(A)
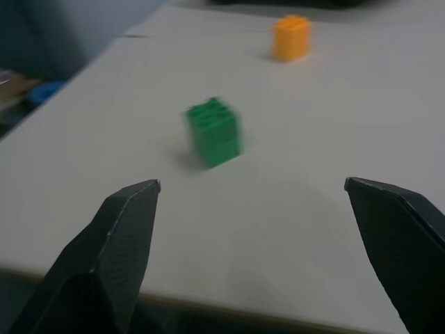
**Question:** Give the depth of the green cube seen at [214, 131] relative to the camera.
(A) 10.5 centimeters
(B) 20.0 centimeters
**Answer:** (B) 20.0 centimeters

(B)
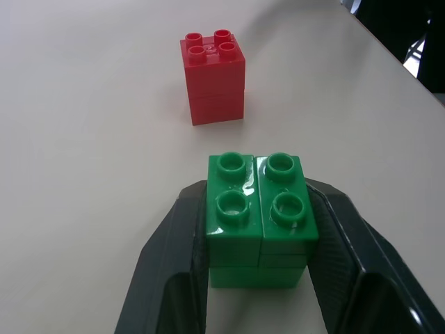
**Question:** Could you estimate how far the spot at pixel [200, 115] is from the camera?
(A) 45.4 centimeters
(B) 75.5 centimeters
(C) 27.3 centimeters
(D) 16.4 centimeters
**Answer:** (D) 16.4 centimeters

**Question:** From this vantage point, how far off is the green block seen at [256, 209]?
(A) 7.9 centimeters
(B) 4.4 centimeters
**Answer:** (A) 7.9 centimeters

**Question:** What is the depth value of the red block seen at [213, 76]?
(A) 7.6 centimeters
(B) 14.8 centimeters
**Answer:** (B) 14.8 centimeters

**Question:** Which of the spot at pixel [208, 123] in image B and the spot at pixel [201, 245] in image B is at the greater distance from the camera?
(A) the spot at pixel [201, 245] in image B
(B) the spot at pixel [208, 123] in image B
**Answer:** (B) the spot at pixel [208, 123] in image B

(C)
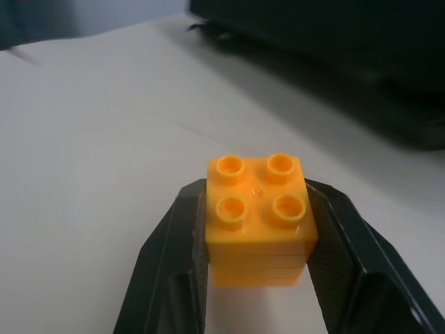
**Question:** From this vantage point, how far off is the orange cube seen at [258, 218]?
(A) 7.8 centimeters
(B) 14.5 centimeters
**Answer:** (A) 7.8 centimeters

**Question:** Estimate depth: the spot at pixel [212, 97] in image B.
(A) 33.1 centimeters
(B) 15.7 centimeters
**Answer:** (B) 15.7 centimeters

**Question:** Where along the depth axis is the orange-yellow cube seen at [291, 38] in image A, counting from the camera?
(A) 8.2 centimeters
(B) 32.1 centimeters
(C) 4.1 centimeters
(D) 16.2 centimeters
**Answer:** (B) 32.1 centimeters

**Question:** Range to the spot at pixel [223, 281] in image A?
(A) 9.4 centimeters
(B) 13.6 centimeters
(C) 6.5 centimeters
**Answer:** (B) 13.6 centimeters

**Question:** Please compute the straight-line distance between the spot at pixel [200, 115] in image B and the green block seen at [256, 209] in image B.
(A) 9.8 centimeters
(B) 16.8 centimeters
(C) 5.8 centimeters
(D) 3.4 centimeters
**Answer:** (A) 9.8 centimeters

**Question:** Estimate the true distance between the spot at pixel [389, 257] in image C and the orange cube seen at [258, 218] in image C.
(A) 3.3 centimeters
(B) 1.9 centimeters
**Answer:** (A) 3.3 centimeters

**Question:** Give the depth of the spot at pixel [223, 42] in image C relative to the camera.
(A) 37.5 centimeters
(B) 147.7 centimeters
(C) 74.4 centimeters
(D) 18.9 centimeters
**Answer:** (A) 37.5 centimeters

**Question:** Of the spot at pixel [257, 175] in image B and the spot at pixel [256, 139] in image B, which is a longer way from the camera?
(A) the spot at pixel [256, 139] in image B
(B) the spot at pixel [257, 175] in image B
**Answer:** (A) the spot at pixel [256, 139] in image B

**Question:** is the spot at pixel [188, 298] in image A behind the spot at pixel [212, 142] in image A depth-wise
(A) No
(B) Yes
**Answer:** (A) No

